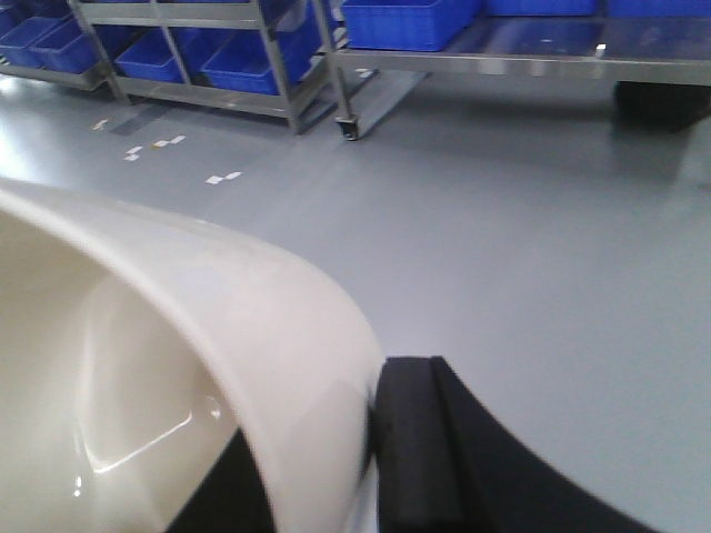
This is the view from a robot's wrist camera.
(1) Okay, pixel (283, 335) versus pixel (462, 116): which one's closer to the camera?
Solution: pixel (283, 335)
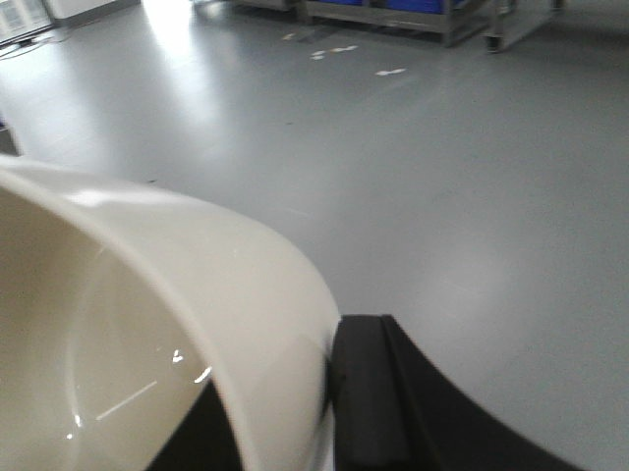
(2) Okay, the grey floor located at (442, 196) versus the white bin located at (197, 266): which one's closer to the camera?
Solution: the white bin
